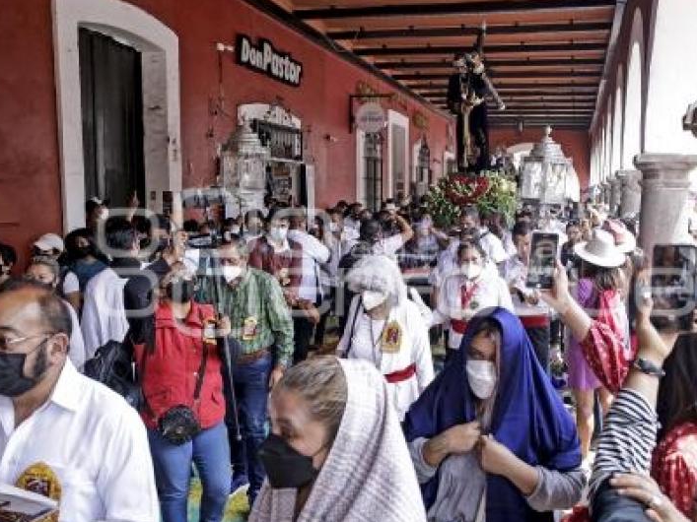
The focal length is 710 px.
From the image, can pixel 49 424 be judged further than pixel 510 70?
No

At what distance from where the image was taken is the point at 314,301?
263 inches

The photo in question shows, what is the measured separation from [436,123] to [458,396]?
22.9 meters

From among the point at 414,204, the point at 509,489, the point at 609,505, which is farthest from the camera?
the point at 414,204

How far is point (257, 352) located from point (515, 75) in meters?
13.6

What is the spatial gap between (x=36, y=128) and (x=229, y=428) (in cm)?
353

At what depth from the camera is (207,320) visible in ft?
11.3

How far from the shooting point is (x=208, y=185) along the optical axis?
9.04 m

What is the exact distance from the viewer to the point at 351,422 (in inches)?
65.4

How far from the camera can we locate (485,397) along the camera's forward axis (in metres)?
2.49

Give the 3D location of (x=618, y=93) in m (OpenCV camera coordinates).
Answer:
(4.59, -2.86, 11.90)

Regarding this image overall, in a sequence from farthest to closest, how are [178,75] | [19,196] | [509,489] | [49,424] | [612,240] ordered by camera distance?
[178,75]
[19,196]
[612,240]
[509,489]
[49,424]

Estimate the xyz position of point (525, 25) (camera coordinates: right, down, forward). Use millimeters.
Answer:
(2946, -3920, 11677)

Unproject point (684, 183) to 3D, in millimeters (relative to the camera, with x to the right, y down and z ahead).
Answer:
(2864, -660, 5941)

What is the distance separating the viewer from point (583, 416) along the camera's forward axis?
4.77 m

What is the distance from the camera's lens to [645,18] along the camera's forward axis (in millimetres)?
7108

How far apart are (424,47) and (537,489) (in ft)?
41.6

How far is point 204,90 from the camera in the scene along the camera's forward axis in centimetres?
898

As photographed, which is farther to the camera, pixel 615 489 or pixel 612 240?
pixel 612 240

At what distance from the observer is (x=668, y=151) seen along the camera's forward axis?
22.6ft

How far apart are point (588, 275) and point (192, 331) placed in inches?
106

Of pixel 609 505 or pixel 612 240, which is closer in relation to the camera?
pixel 609 505

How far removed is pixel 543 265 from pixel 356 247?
3.61 meters
